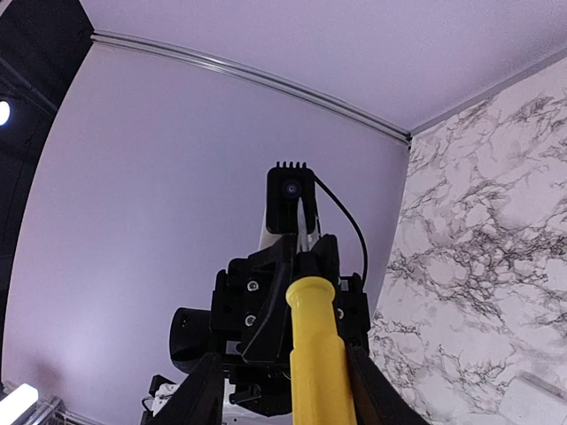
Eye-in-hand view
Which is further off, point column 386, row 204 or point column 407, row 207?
point column 386, row 204

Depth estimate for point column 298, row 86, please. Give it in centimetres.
76.6 cm

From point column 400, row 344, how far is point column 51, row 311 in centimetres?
82.0 cm

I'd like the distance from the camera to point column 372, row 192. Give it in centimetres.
79.7 cm

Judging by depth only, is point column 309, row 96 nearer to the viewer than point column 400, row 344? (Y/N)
N

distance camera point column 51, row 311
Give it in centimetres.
59.8 cm

